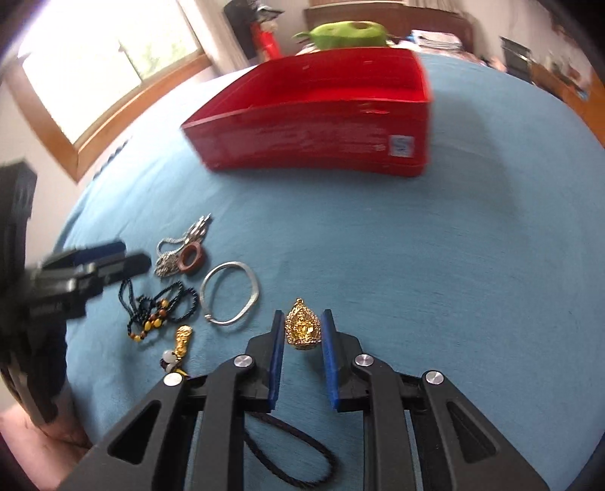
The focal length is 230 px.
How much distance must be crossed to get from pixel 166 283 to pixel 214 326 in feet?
0.240

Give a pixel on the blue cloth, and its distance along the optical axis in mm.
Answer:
(416, 246), 140 mm

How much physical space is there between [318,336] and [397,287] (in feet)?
0.182

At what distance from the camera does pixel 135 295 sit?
187 millimetres

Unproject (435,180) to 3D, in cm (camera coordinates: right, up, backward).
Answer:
(11.0, 6.4, -16.1)

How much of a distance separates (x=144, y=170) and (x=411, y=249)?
439 millimetres

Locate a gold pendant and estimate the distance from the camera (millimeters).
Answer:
[303, 327], 119 millimeters

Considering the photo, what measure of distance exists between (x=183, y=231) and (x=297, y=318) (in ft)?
0.508

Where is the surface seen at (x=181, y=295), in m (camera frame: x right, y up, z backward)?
(-0.098, -0.031, -0.169)

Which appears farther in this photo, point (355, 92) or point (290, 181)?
point (355, 92)

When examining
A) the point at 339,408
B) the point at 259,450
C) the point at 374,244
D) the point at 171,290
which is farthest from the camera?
the point at 171,290

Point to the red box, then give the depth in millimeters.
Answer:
[314,140], 172 millimeters

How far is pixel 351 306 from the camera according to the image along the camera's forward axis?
13.3cm

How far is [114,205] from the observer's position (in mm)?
311

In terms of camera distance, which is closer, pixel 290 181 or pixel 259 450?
pixel 259 450

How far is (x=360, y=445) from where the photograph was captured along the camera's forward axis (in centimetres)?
9.2

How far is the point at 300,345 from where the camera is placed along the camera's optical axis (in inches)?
4.57

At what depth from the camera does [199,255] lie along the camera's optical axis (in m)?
0.176

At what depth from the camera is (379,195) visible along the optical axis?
16.7 cm

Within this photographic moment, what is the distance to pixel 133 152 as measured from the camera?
1.472 ft
